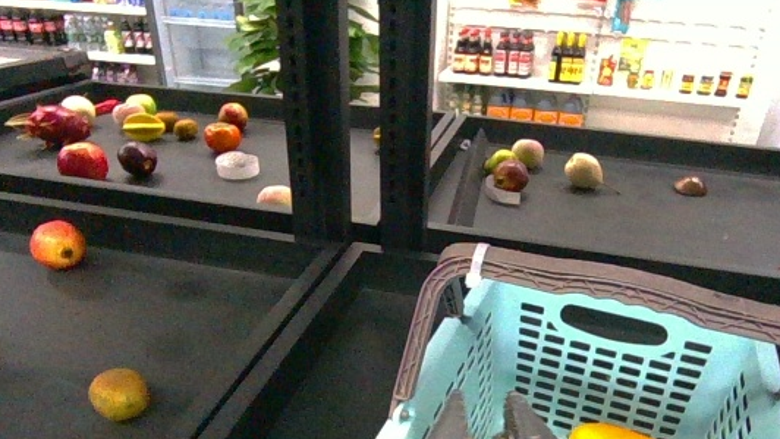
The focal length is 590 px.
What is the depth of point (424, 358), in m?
0.484
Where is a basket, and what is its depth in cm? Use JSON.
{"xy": [600, 342], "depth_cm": 61.8}
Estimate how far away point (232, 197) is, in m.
1.274
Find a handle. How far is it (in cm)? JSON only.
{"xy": [717, 311], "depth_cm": 37.9}
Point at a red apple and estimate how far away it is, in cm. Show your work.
Location: (56, 245)
Edge pixels: (57, 220), (57, 269)
Apparent span = 269 - 220 = 49 px
Real span ≈ 8.3 cm
Depth = focal length × real span / apparent span = 590 × 8.3 / 49 = 99.9 cm
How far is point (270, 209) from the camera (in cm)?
104.2
